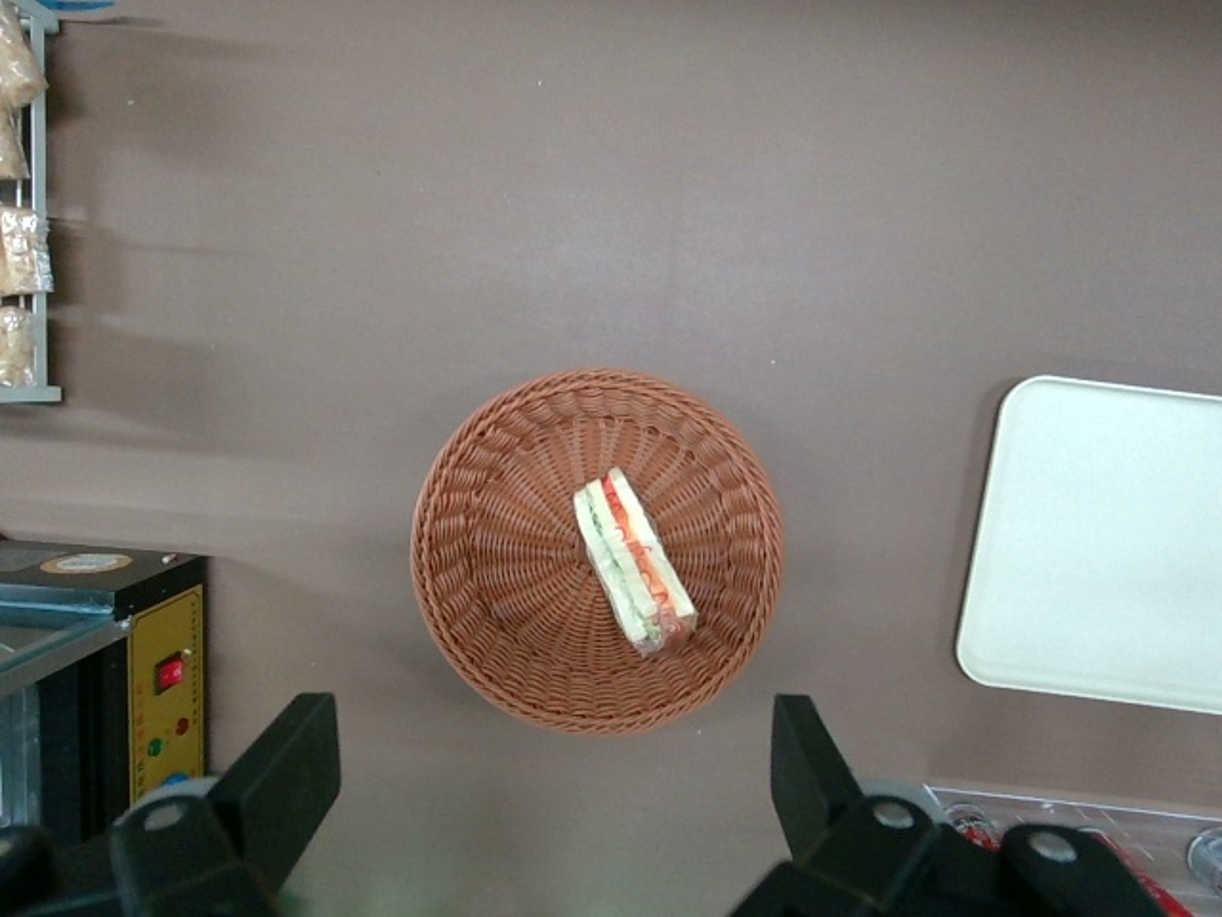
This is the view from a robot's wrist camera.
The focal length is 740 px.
1. 20 mm of clearance, enough for the sandwich located at (632, 564)?
No.
2. how wide would u say the basket located at (476, 574) is
Report lengths in mm.
290 mm.
3. depth of the tray located at (1098, 553)
Report lengths in mm.
617 mm.
4. What's the distance from my viewpoint to the basket located at (476, 574)? Report lengths in mm.
629 mm.
5. How far is it from the basket located at (476, 574) over to the sandwich located at (632, 564)? Report lengths in mm.
164 mm.
